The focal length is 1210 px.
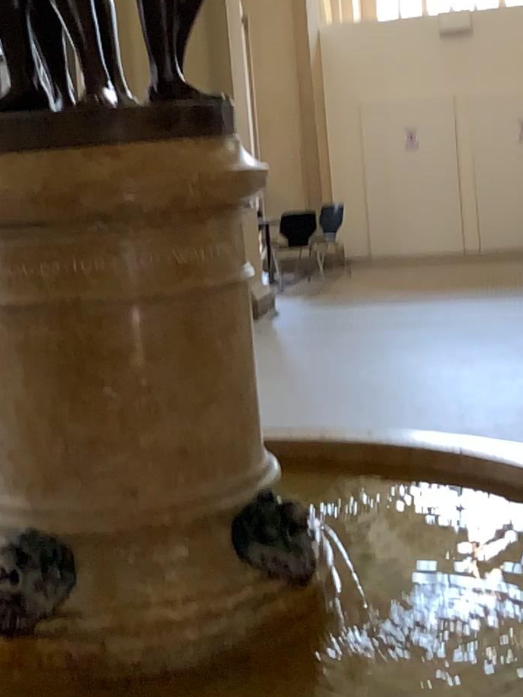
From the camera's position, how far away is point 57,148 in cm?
166

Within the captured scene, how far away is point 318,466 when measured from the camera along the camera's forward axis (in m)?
2.67

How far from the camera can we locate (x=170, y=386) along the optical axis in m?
1.78

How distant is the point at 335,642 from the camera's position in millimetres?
1954

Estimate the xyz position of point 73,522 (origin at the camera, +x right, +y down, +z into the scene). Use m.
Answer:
(-0.27, 0.25, 1.79)

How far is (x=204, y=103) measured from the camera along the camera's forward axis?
1.82m

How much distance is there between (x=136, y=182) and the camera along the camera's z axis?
66.4 inches

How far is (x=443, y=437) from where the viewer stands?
106 inches

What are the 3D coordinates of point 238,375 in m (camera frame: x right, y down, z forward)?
(-0.04, 0.04, 1.90)

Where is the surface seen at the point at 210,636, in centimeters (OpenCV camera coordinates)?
(-7, 40, 174)

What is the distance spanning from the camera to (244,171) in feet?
6.08

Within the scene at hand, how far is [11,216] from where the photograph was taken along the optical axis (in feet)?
5.57
